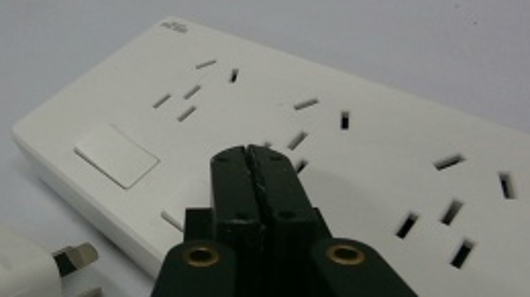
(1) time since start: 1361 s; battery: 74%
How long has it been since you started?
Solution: It has been 1361 seconds since I started.
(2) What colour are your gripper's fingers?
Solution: My gripper's fingers are black.
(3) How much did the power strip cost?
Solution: I can't tell its price from the photo.
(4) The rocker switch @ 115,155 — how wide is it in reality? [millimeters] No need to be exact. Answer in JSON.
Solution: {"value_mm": 15}
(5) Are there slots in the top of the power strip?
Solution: Yes, there are several slots in the top of the power strip.
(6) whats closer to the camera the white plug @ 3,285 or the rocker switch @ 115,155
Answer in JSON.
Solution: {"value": "white plug"}
